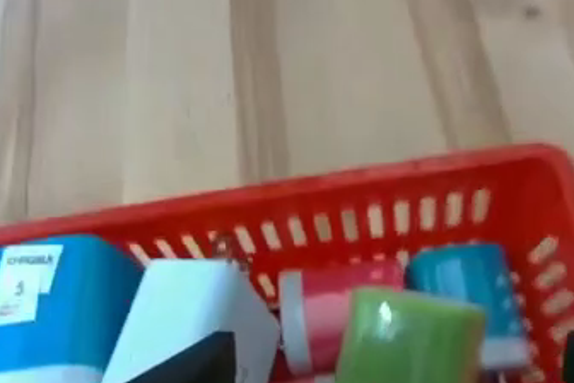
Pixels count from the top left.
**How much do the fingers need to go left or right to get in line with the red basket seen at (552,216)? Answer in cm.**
The left-right offset of the red basket seen at (552,216) with respect to the end effector is 3.7cm to the right.

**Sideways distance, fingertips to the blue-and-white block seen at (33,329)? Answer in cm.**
Measured left/right from the fingertips, the blue-and-white block seen at (33,329) sits 7.6cm to the left.

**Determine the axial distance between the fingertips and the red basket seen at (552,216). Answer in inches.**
Ignoring sideways offset, the red basket seen at (552,216) is ahead of the fingertips along the tool axis by 1.2in.

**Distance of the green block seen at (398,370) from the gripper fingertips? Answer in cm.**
Straight-line range from the fingertips to the green block seen at (398,370): 0.4cm.

